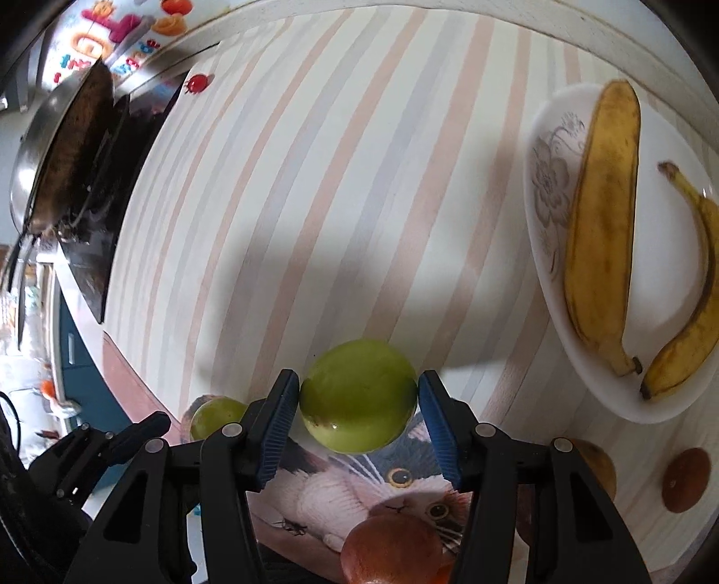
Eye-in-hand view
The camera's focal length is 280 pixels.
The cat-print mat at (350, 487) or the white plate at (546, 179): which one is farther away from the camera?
The cat-print mat.

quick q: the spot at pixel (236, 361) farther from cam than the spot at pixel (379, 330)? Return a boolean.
True

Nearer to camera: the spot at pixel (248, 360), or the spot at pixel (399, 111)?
The spot at pixel (399, 111).

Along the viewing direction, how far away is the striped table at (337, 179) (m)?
Approximately 0.167 m.

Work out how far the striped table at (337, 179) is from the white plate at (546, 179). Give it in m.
Approximately 0.127 m.

